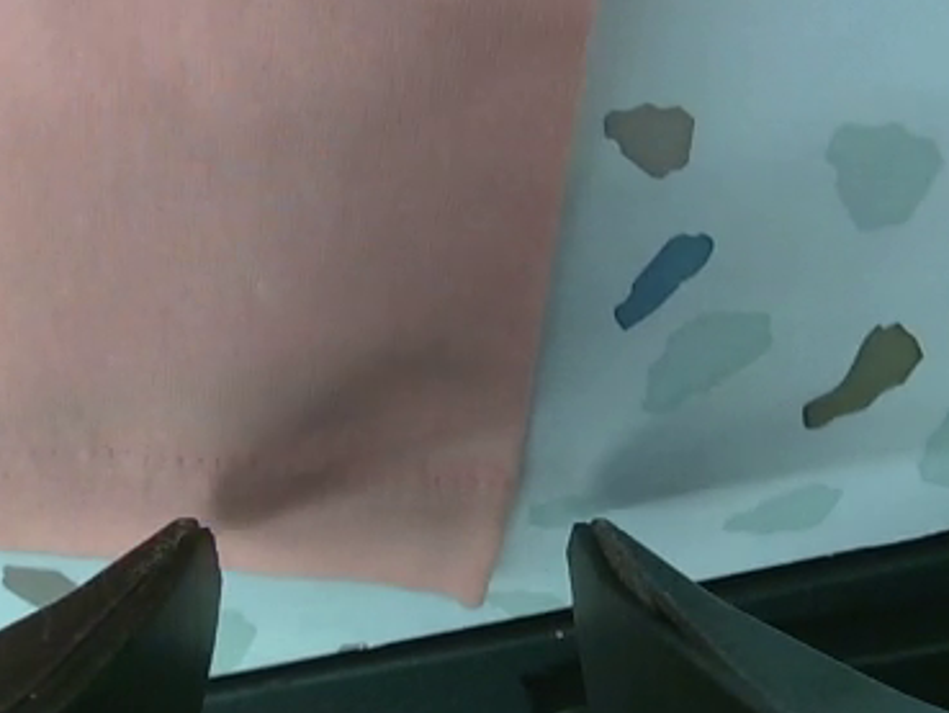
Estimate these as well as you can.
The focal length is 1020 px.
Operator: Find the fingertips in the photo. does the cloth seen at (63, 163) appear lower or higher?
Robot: The cloth seen at (63, 163) is higher in the photo.
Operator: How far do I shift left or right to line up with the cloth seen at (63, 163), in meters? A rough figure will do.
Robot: Close to 0.04 m to the left.
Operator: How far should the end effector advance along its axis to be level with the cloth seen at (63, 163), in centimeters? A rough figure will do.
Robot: About 2 cm.
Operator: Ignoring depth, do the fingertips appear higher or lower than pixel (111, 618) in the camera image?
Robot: In the camera image, the fingertips appear higher than pixel (111, 618).
